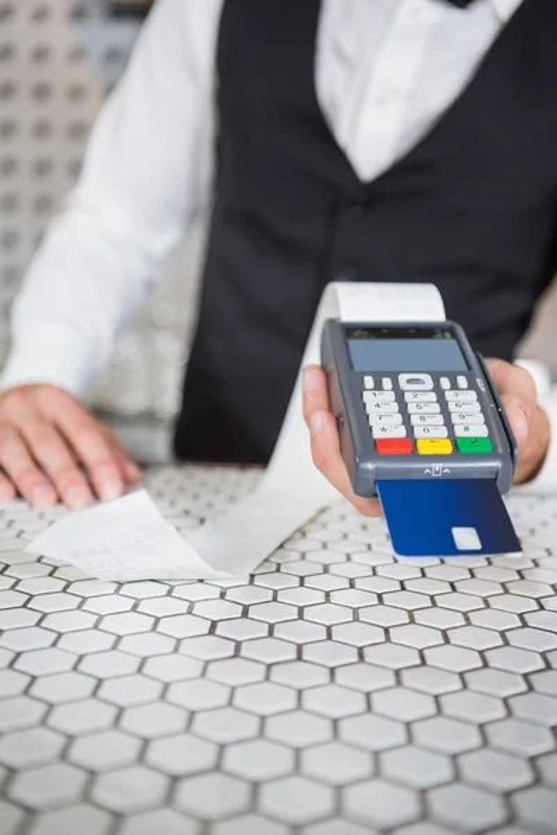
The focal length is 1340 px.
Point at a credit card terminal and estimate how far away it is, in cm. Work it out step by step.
Position in the image: (414, 405)
Opposite edges: (322, 338), (511, 475)
Size in the image = sqrt((511 - 322)^2 + (475 - 338)^2) = 233 px
Physical size ≈ 10.5 cm
Distance from the camera = focal length * physical size / size in the image = 1340 * 10.5 / 233 = 60.4 cm
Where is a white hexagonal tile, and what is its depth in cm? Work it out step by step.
Position in the image: (130, 789)
Opposite edges: (91, 792), (167, 786)
Size in the image = sqrt((167 - 91)^2 + (792 - 786)^2) = 76 px
Physical size ≈ 2.5 cm
Distance from the camera = focal length * physical size / size in the image = 1340 * 2.5 / 76 = 44.1 cm
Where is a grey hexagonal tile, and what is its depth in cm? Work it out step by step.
Position in the image: (48, 785)
Opposite edges: (10, 792), (85, 780)
Size in the image = sqrt((85 - 10)^2 + (792 - 780)^2) = 76 px
Physical size ≈ 2.5 cm
Distance from the camera = focal length * physical size / size in the image = 1340 * 2.5 / 76 = 44.1 cm
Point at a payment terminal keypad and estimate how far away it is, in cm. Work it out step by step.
Position in the image: (425, 415)
Opposite edges: (364, 402), (486, 427)
Size in the image = sqrt((486 - 364)^2 + (427 - 402)^2) = 125 px
Physical size ≈ 5.6 cm
Distance from the camera = focal length * physical size / size in the image = 1340 * 5.6 / 125 = 60.0 cm
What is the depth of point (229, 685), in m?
0.487
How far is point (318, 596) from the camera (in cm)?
55.7
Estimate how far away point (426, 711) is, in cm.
47.7
